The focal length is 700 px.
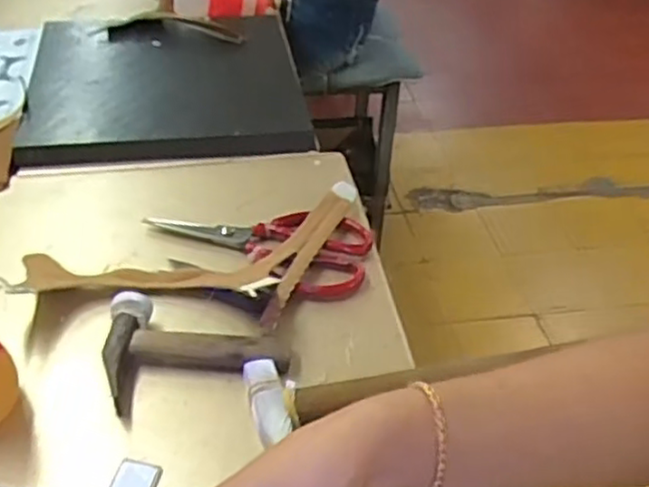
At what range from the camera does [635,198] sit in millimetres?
1895

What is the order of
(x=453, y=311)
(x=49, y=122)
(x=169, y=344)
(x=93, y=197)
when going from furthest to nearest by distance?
(x=453, y=311) > (x=49, y=122) > (x=93, y=197) > (x=169, y=344)

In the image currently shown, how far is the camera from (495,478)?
0.344 metres

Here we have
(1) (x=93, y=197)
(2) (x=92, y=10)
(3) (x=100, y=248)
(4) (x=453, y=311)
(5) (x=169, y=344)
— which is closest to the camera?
(5) (x=169, y=344)

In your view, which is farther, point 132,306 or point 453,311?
point 453,311

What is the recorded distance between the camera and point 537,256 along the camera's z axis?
1745 millimetres

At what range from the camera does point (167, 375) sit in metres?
0.490

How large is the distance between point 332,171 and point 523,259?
112.1 cm

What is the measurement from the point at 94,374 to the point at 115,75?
422mm

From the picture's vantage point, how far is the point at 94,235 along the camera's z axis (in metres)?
0.607

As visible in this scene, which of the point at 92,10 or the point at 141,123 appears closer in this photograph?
the point at 141,123

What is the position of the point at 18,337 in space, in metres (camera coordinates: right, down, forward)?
(-0.229, 0.071, 0.517)

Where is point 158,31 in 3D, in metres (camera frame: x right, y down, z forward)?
(-0.208, -0.265, 0.868)

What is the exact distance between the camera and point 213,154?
704mm

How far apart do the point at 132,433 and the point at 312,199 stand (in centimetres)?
31.7

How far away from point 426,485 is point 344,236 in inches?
12.24

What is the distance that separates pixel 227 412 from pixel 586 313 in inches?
50.99

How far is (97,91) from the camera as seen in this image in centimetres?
76.4

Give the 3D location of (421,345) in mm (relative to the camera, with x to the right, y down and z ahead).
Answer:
(203, 214, 1483)

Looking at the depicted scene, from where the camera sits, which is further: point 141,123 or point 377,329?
point 141,123

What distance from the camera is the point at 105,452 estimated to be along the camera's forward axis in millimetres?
454

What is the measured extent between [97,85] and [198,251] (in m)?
0.302

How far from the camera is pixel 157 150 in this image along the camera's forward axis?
0.697 metres
